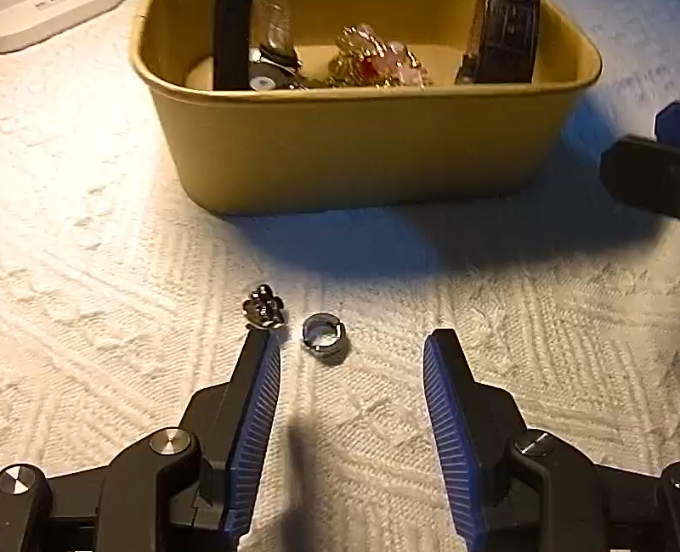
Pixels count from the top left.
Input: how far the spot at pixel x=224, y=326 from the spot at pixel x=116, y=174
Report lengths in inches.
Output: ~3.2 in
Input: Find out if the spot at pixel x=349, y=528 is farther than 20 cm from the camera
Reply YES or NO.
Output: NO
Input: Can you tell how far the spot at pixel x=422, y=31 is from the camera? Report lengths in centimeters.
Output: The spot at pixel x=422, y=31 sits about 23.6 cm away.
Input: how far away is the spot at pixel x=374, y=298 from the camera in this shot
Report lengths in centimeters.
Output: Roughly 16.2 cm from the viewpoint.
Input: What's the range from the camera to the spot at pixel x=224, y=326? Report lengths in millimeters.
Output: Its depth is about 153 mm.
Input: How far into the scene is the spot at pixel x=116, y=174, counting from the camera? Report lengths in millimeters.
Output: Its depth is about 185 mm.
